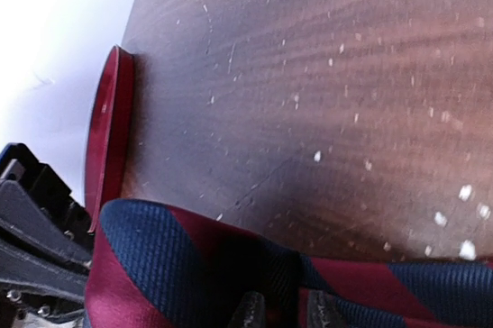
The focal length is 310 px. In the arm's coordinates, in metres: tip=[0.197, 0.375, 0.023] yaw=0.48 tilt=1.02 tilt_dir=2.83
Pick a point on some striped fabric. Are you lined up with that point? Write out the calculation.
Striped fabric: pixel (173, 270)
Going straight down, the gripper lands at: (285, 304)
Gap right in the picture ≈ 0.003 m
Gap up in the picture ≈ 0.015 m
Picture right, in the arm's axes = (cos(yaw), sin(yaw)) = (cos(0.48), sin(0.48)) = (0.887, 0.462)
Picture up, in the arm's axes = (-sin(yaw), cos(yaw)) = (-0.462, 0.887)
Move = gap right × picture right + gap up × picture up = 0.003 × (0.887, 0.462) + 0.015 × (-0.462, 0.887) = (-0.004, 0.015) m
New position = tip + move = (0.197, 0.375) + (-0.004, 0.015) = (0.193, 0.390) m
Distance to move = √((-0.004)² + 0.015²) = 0.016 m
Lined up (within 0.02 m)? 0.016 < 0.02, so yes
